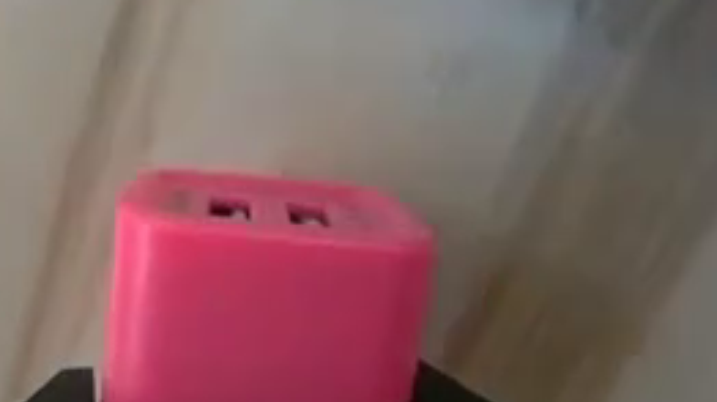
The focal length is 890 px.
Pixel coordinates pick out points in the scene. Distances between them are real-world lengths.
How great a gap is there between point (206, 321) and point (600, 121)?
0.063 metres

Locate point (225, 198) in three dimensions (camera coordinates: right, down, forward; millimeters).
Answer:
(-15, 0, 98)

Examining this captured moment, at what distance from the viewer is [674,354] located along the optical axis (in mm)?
127

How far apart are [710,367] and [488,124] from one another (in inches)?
1.70

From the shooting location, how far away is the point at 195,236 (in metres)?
0.085

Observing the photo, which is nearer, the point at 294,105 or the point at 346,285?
the point at 346,285

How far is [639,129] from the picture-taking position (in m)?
0.124

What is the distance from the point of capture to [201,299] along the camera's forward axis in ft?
0.279

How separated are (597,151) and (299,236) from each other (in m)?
0.052

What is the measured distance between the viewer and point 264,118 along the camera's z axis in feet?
0.400

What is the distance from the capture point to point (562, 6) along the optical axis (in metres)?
0.122

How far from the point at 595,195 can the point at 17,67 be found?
3.16 inches

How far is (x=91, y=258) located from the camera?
0.123m

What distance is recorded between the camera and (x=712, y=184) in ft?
0.409

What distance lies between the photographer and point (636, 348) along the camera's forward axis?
0.415 feet

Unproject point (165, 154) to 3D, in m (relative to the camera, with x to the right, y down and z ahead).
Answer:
(-0.027, -0.007, 0.122)

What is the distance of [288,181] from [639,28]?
0.049 m

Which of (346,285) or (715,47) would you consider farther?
(715,47)

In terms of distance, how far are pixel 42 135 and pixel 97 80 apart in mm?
11

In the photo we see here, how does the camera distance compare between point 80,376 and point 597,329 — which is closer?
point 80,376

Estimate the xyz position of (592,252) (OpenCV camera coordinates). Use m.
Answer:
(0.030, 0.007, 0.125)
